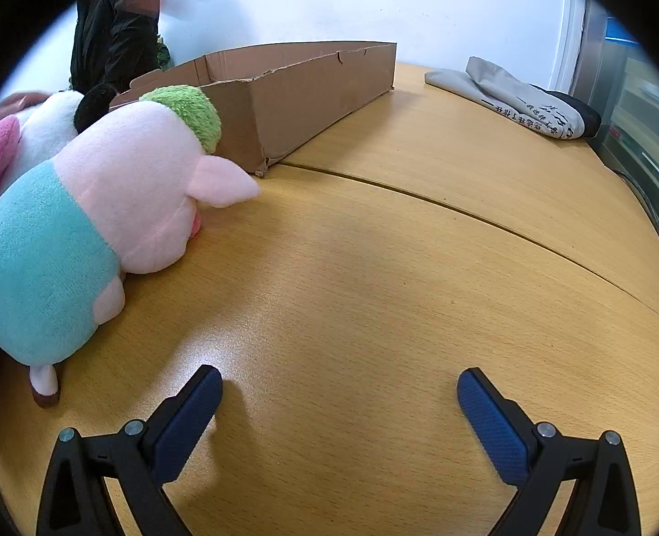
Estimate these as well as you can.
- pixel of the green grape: green grape not found
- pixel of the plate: can't see any plate
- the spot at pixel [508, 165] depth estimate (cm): 23
